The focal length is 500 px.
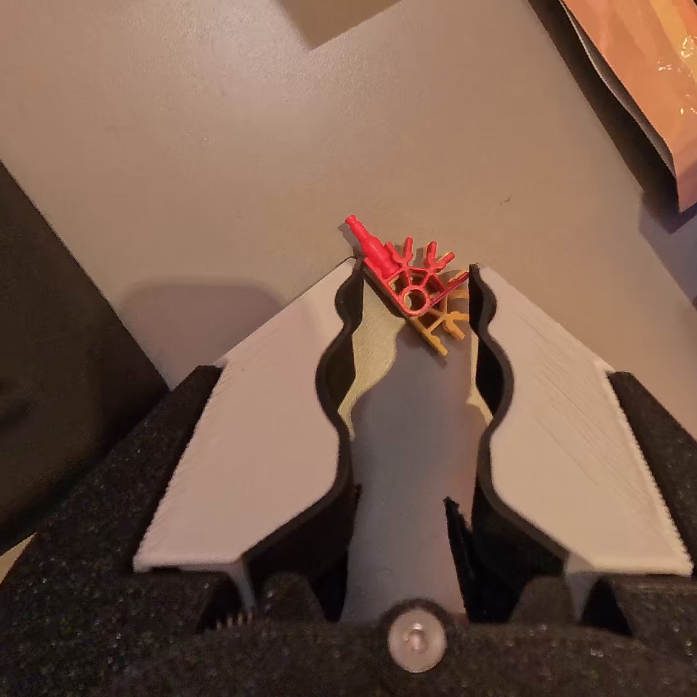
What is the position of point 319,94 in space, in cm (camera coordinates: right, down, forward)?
(-0.8, -8.3, 16.1)

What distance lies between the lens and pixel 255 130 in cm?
16.0

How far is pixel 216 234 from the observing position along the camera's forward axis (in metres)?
0.159

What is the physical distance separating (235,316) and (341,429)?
0.086 meters

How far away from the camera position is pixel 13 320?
13.9cm

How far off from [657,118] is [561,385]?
0.121m

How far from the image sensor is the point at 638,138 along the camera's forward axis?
0.541ft

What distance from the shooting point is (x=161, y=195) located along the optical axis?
158 mm

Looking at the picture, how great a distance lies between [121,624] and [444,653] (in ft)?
0.119

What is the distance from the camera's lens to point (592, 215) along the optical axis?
16.4cm

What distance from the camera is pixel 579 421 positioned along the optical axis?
0.079 meters

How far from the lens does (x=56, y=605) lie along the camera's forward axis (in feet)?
0.214

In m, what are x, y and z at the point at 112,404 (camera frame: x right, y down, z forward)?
(-0.059, 0.014, 0.142)

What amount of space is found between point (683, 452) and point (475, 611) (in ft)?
0.356

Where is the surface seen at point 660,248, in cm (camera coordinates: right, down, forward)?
(11.4, -3.7, 16.5)

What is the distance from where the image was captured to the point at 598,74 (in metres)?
0.165
